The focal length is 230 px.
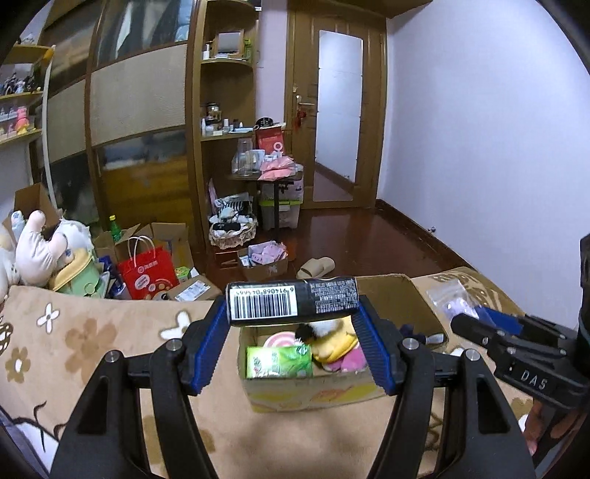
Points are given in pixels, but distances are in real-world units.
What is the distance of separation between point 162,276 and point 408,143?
194.2cm

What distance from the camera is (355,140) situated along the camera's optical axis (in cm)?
183.8

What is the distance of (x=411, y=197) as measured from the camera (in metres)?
1.676

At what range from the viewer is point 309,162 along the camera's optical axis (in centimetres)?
182.2

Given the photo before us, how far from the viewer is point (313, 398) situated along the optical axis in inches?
8.55

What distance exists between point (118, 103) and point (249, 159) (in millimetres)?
863

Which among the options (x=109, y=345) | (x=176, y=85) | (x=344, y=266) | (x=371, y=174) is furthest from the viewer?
(x=371, y=174)

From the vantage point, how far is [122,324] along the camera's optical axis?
330mm

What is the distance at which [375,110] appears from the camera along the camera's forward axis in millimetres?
1697

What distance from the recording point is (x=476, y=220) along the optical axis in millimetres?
1057

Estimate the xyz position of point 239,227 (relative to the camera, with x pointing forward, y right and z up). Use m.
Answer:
(1.207, -0.282, 0.072)

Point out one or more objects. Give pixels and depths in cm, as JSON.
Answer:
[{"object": "white tuft", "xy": [328, 326], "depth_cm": 26.3}, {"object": "open cardboard box", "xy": [391, 295], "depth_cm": 33.6}, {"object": "barcode label", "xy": [292, 302], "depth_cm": 10.0}, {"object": "green tissue pack", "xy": [278, 362], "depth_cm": 22.4}]

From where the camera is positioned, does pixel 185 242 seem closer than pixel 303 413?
No

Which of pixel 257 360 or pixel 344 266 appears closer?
pixel 257 360

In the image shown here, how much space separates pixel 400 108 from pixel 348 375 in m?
2.087

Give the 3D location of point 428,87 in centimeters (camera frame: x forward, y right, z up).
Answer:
(118.1, 102.2, 115.2)

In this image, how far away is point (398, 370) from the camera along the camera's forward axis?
0.060 metres

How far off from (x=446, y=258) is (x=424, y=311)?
138.3cm
